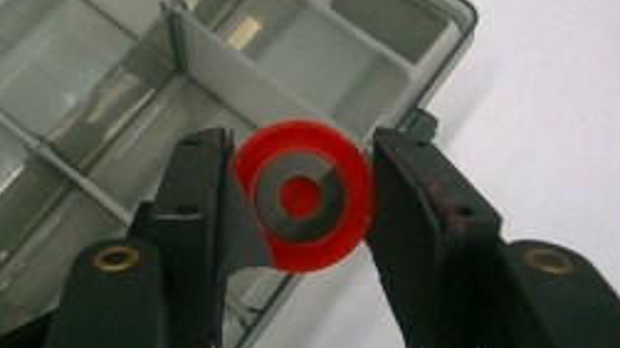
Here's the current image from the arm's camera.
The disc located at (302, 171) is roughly 19 millimetres across.
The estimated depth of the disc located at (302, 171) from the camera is 88 millimetres.
